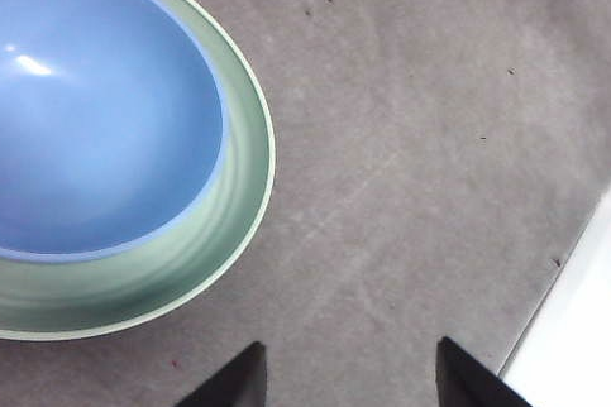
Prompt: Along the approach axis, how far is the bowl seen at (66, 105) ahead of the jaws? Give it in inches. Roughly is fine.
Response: 7 in.

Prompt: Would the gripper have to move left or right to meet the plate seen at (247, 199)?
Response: Left.

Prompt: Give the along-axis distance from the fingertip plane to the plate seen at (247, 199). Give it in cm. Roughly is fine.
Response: 16 cm.

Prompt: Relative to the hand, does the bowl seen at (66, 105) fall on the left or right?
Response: Left.

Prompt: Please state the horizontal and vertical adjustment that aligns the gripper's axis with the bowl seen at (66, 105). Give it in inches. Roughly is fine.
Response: Left by 5 in, up by 1 in.

